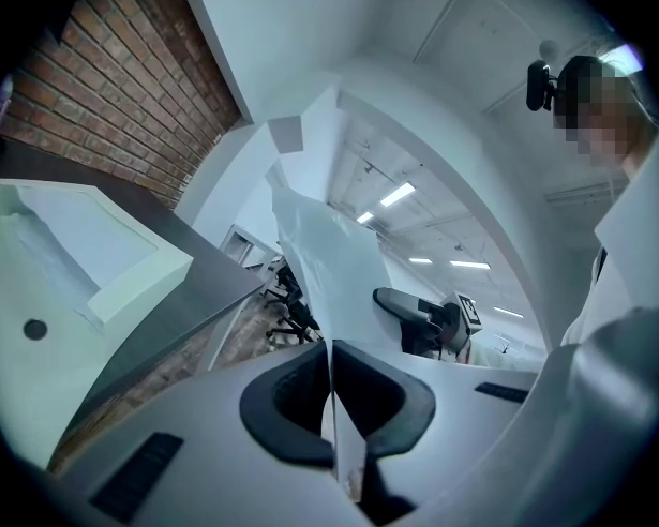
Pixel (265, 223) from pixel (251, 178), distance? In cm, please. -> Approx. 135.1 centimeters
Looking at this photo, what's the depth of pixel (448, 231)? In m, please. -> Approx. 3.323 meters
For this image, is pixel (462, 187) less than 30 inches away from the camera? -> No
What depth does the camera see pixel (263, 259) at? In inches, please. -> Approx. 134.1 inches
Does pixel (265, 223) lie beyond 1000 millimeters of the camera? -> Yes
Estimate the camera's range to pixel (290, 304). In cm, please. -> Approx. 152.3 centimeters
